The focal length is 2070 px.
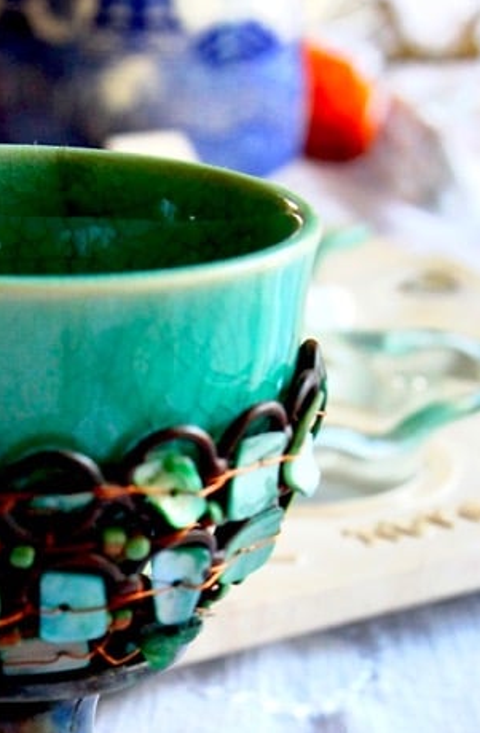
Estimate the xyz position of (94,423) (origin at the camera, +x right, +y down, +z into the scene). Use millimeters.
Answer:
(-22, 8, 307)

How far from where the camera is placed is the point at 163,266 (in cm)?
37

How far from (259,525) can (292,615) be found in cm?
21

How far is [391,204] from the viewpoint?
101 cm

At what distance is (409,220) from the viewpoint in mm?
988

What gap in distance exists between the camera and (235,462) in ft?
1.06

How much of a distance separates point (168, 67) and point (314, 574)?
376 mm

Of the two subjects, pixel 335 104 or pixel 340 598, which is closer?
pixel 340 598

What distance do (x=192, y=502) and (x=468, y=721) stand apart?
24 centimetres

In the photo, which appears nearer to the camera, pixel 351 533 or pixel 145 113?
pixel 351 533

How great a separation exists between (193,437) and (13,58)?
0.60 meters

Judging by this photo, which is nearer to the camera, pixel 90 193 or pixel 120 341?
pixel 120 341

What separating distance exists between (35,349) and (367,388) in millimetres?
380

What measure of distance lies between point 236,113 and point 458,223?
0.15 m

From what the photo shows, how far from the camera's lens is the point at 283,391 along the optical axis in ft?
1.09

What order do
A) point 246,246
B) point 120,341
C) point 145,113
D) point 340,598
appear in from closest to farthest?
point 120,341, point 246,246, point 340,598, point 145,113

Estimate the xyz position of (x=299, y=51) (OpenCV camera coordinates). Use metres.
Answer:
(0.03, -0.14, 0.93)

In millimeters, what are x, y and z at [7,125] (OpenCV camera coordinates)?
(-101, -104, 898)

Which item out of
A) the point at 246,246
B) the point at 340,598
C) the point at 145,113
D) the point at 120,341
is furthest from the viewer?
the point at 145,113

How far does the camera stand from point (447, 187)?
999mm

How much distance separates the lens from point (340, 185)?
1029 mm

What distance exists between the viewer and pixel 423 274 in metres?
0.83

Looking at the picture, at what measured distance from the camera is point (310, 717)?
0.53m
